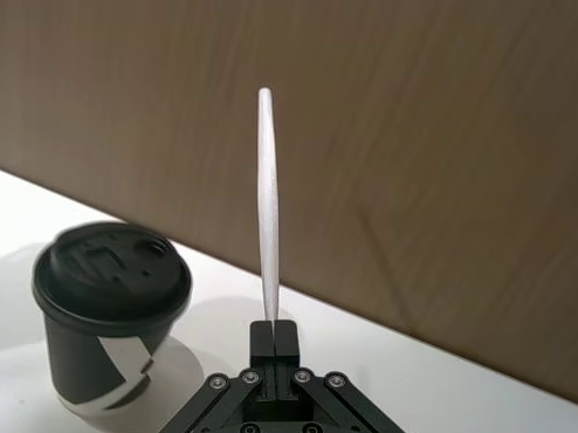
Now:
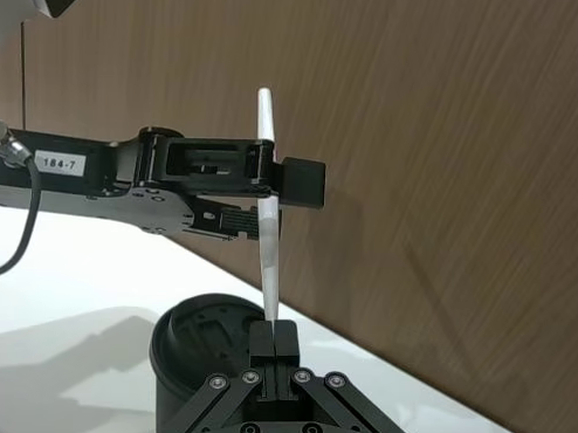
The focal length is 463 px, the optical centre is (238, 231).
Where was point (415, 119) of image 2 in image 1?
[291, 34]
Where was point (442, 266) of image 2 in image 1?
[328, 182]
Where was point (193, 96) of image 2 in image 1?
[55, 25]
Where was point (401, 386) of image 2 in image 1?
[301, 306]
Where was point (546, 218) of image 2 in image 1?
[415, 123]
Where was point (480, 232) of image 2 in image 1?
[359, 144]
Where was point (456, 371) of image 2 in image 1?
[349, 284]
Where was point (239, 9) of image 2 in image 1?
out of view
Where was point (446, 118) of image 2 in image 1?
[319, 31]
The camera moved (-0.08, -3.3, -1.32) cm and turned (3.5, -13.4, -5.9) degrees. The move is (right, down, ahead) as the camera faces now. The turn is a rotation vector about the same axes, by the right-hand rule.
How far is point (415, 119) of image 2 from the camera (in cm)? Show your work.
Match in image 1: (291, 34)
Lens distortion: small
Without the rotation = (291, 34) rotated by (-3.5, 13.4, 5.9) degrees = (423, 68)
Disparity in y = 68 − 119 = -51 px
Pixels from centre = 68 − 231 = -163 px
Depth = (focal length × move down − pixels from centre × move ahead) / disparity = (463 × (-3.3) − (-163) × (-1.32)) / (-51) = (-1527.9 − 215.16) / (-51) = -1743.06 / (-51) = 34.2 cm
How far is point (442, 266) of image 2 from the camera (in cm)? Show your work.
Match in image 1: (328, 182)
Lens distortion: small
Without the rotation = (328, 182) rotated by (-3.5, 13.4, 5.9) degrees = (451, 224)
Disparity in y = 224 − 266 = -42 px
Pixels from centre = 224 − 231 = -7 px
Depth = (focal length × move down − pixels from centre × move ahead) / disparity = (463 × (-3.3) − (-7) × (-1.32)) / (-42) = (-1527.9 − 9.24) / (-42) = -1537.14 / (-42) = 36.6 cm
